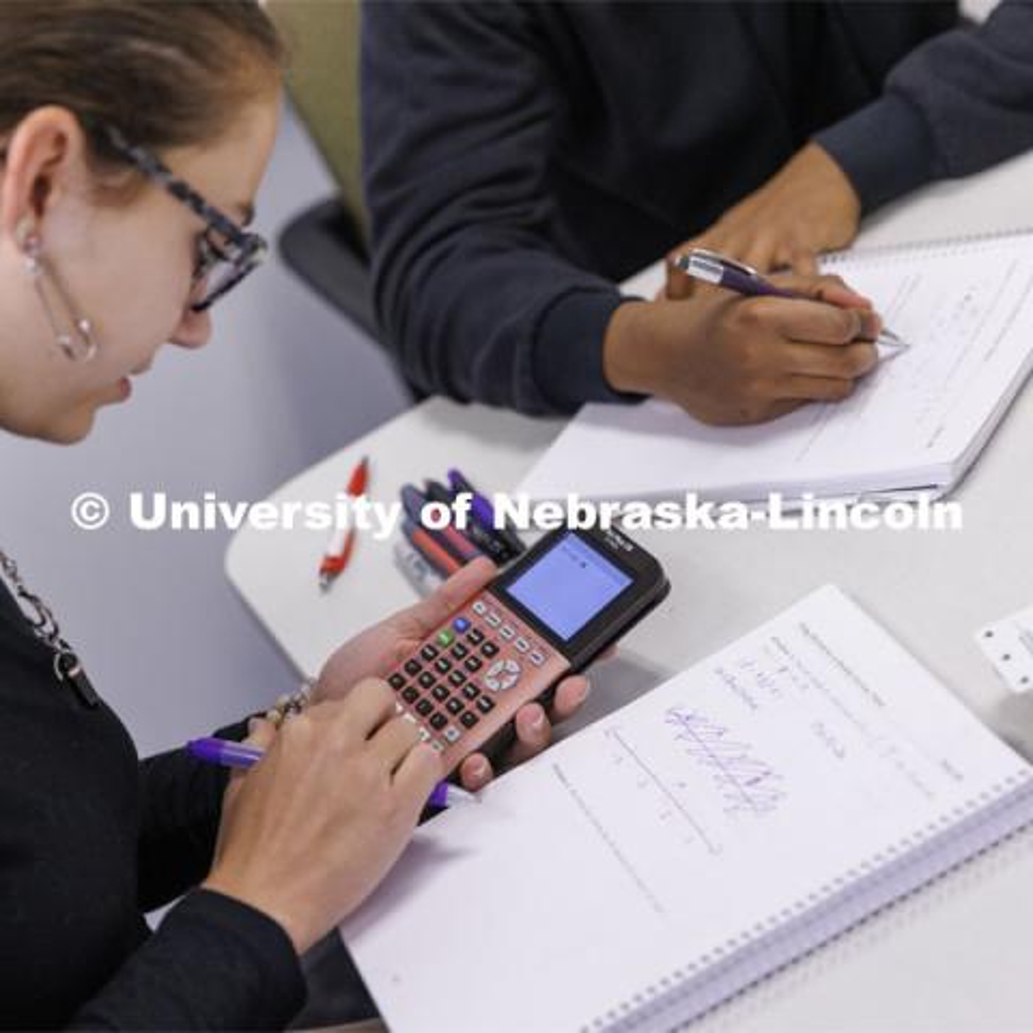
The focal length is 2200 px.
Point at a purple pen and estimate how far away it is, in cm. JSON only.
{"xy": [255, 756], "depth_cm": 114.3}
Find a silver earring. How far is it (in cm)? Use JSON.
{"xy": [46, 285], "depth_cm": 99.8}
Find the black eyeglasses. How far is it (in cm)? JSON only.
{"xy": [218, 235], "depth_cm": 103.5}
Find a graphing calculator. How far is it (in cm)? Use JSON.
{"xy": [526, 635], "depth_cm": 116.3}
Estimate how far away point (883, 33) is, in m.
1.57
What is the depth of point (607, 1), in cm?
147.9
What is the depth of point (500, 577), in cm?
119.3
